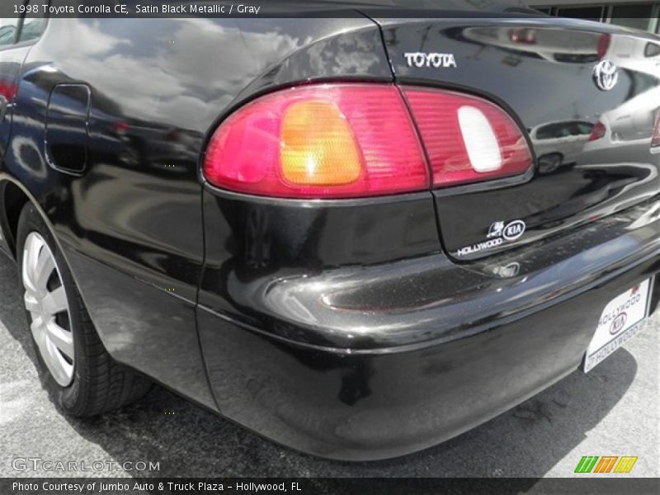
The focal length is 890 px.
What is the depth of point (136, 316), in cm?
179.6
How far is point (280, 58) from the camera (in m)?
1.55
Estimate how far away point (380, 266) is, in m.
1.57
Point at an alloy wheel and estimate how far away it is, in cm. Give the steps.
Location: (48, 308)
Endpoints: (31, 232), (64, 385)
Span in pixels = sqrt((64 - 31)^2 + (385 - 232)^2) = 157 px
Physical span ≈ 38.8 cm
Depth = focal length * physical span / span in pixels = 890 * 38.8 / 157 = 219.9 cm
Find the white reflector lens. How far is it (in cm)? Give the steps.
Location: (479, 140)
Endpoints: (466, 106), (492, 171)
Span in pixels = sqrt((492 - 466)^2 + (171 - 106)^2) = 70 px
Physical span ≈ 12.9 cm
Depth = focal length * physical span / span in pixels = 890 * 12.9 / 70 = 164.0 cm
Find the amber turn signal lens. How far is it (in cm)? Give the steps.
Location: (318, 145)
Endpoints: (294, 103), (340, 183)
Span in pixels = sqrt((340 - 294)^2 + (183 - 103)^2) = 92 px
Physical span ≈ 16.1 cm
Depth = focal length * physical span / span in pixels = 890 * 16.1 / 92 = 155.8 cm
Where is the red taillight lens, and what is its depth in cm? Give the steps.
Location: (319, 145)
Endpoints: (207, 150), (418, 140)
Span in pixels = sqrt((418 - 207)^2 + (150 - 140)^2) = 211 px
Physical span ≈ 37.0 cm
Depth = focal length * physical span / span in pixels = 890 * 37.0 / 211 = 156.1 cm
